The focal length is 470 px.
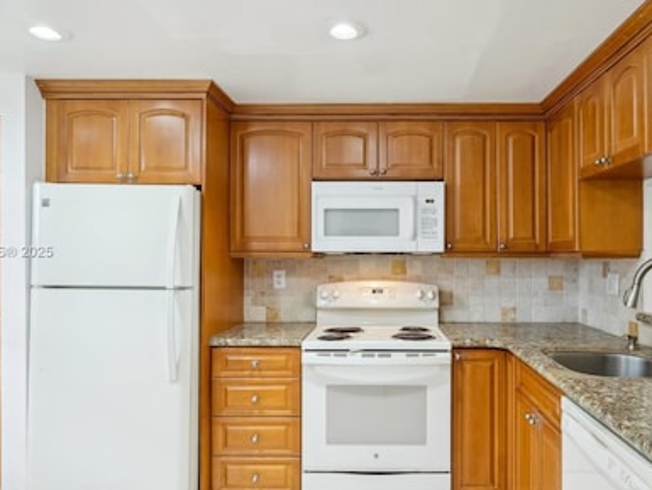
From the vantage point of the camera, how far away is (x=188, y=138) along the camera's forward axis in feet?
8.42

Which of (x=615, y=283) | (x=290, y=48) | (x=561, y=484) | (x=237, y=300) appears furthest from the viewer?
(x=237, y=300)

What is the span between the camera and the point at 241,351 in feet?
8.39

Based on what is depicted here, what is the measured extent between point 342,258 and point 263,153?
2.73 feet

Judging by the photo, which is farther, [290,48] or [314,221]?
[314,221]

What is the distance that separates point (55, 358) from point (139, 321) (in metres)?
0.44

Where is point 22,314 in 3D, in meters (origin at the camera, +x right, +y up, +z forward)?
(-1.46, -0.34, 2.48)

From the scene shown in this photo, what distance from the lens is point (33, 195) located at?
2502 mm

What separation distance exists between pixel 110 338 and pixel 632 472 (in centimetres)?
220

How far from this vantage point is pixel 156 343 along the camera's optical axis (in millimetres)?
2349

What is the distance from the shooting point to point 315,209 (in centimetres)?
280

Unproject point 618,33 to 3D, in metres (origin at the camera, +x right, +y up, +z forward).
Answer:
(1.15, 0.83, 1.74)

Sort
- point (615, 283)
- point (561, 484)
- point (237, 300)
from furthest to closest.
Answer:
point (237, 300)
point (615, 283)
point (561, 484)

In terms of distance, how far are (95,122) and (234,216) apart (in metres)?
0.85

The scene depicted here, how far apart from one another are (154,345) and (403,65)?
1778 mm

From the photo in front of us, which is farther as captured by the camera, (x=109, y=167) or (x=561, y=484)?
(x=109, y=167)

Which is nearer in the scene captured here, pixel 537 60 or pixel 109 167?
pixel 537 60

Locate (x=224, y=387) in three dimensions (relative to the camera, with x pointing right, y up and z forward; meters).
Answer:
(-0.52, -0.76, 2.56)

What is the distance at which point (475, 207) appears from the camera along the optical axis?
2.75 metres

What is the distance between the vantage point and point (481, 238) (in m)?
2.75

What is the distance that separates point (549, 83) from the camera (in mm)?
2373

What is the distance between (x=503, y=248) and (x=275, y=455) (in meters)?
1.73

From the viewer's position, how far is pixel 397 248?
271 centimetres
